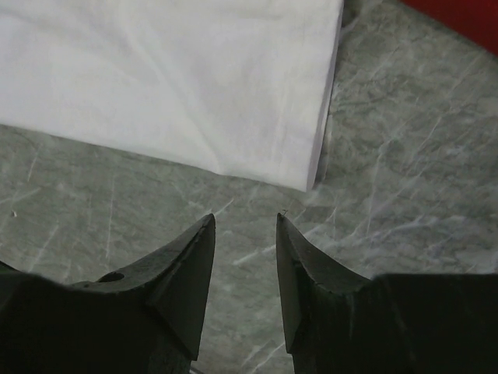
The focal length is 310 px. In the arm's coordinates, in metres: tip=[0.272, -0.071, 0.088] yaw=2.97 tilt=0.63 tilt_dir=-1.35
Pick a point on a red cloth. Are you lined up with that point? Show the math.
Red cloth: at (471, 17)
Where the gripper would land if it went straight down: (272, 187)
Gap right in the picture ≈ 0.097 m
Gap up in the picture ≈ 0.095 m
Picture right, in the arm's axes = (cos(yaw), sin(yaw)) = (cos(2.97), sin(2.97)) = (-0.985, 0.171)
Picture up, in the arm's axes = (-sin(yaw), cos(yaw)) = (-0.171, -0.985)
Move = gap right · picture right + gap up · picture up = 0.097 · (-0.985, 0.171) + 0.095 · (-0.171, -0.985) = (-0.112, -0.077) m
Goal = tip + move = (0.272, -0.071) + (-0.112, -0.077) = (0.160, -0.148) m
Length of the move = √((-0.112)² + (-0.077)²) = 0.136 m
Lined up (within 0.02 m)? 0.136 ≥ 0.02, so no
